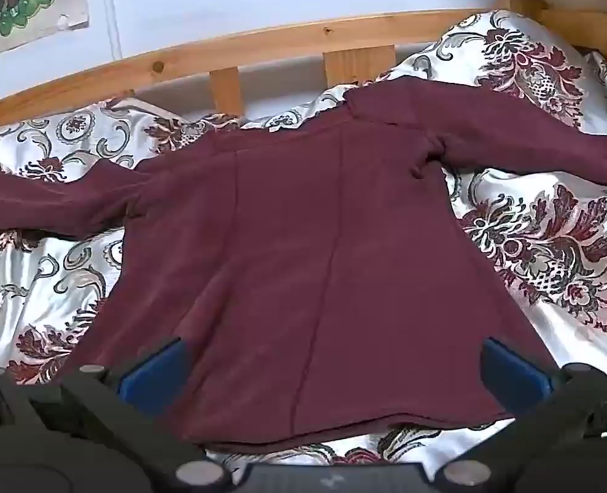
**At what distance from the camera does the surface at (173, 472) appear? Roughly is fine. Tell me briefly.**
Depth: 6 cm.

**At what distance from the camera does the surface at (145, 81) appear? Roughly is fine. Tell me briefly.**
Depth: 68 cm.

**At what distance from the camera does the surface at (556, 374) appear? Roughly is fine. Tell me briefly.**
Depth: 8 cm.

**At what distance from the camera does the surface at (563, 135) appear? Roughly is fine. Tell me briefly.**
Depth: 39 cm.

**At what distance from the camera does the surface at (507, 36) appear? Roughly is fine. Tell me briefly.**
Depth: 51 cm.

